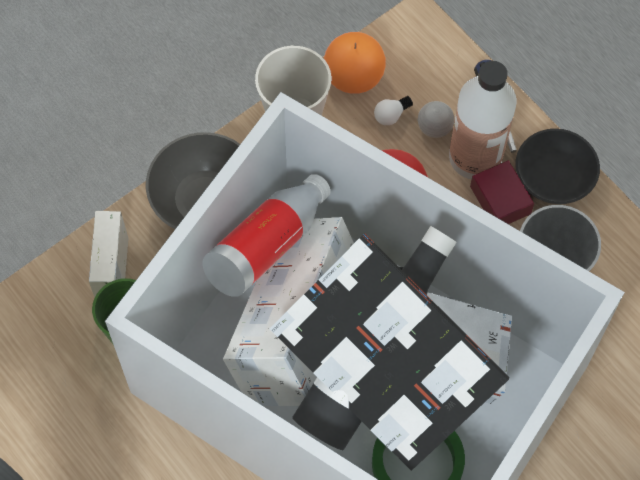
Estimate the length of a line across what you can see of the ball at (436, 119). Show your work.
Physical size: about 4.1 cm
Edge pixels: (436, 101), (436, 137)
Apparent size = 137 - 101 = 36 px
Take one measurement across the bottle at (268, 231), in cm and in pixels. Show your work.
Physical size: about 5.3 cm
Edge pixels: (251, 213), (286, 251)
Apparent size = sqrt((286 - 251)^2 + (251 - 213)^2) = 52 px
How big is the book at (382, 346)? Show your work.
Physical size: about 19.2 cm
Edge pixels: (317, 281), (460, 424)
Apparent size = sqrt((460 - 317)^2 + (424 - 281)^2) = 202 px
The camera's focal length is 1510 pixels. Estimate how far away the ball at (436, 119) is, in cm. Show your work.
Depth = focal length * physical size / apparent size = 1510 * 4.1 / 36 = 172.0 cm
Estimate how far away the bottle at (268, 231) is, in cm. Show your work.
Depth = focal length * physical size / apparent size = 1510 * 5.3 / 52 = 153.9 cm
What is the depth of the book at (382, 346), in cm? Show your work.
Depth = focal length * physical size / apparent size = 1510 * 19.2 / 202 = 143.5 cm
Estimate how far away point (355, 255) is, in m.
1.429
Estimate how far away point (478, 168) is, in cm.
172.7
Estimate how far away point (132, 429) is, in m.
1.632
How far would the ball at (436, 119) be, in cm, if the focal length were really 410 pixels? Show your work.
Depth = focal length * physical size / apparent size = 410 * 4.1 / 36 = 46.7 cm
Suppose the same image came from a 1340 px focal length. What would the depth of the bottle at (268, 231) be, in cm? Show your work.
Depth = focal length * physical size / apparent size = 1340 * 5.3 / 52 = 136.6 cm
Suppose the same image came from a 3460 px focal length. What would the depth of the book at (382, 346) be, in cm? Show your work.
Depth = focal length * physical size / apparent size = 3460 * 19.2 / 202 = 328.9 cm
